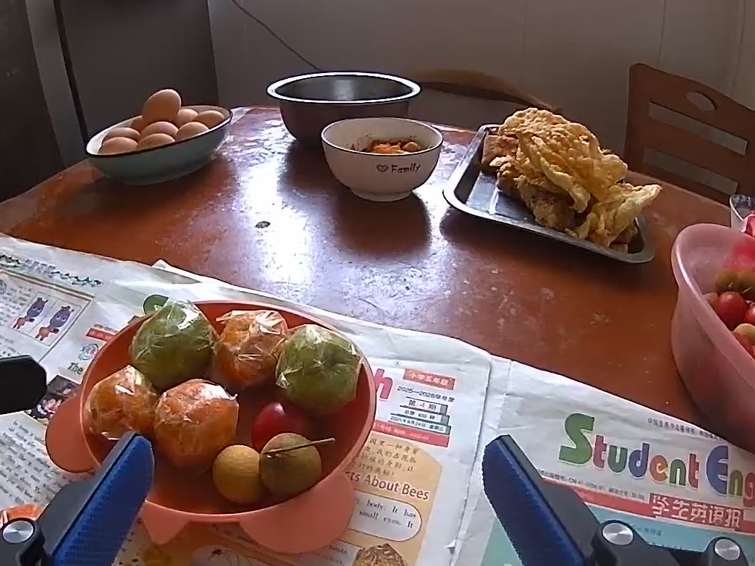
Looking at the plastic-wrapped orange at (195, 417), how wide is it, in centimeters?
The plastic-wrapped orange at (195, 417) is approximately 3.7 centimeters in width.
